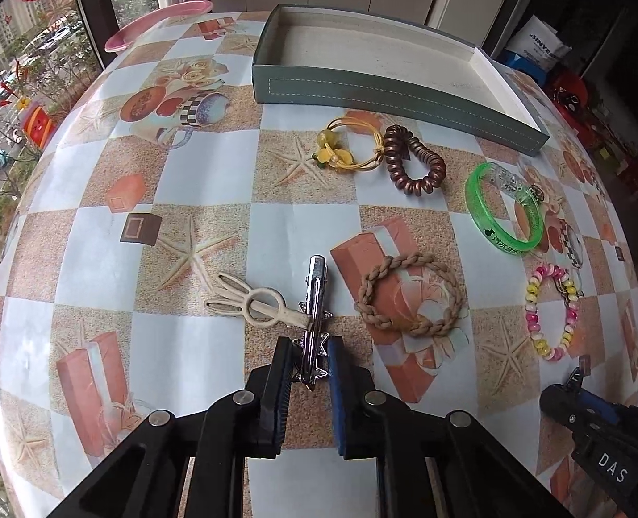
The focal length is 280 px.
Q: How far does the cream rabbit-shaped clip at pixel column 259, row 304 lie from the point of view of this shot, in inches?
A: I'd estimate 5.2 in.
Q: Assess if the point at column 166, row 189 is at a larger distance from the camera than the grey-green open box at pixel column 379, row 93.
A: no
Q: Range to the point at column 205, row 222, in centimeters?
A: About 14.8 cm.
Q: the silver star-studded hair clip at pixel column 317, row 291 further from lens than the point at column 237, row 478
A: yes
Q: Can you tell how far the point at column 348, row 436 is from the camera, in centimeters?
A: It's roughly 6.5 cm from the lens.
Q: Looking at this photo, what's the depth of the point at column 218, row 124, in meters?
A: Maybe 0.178 m.
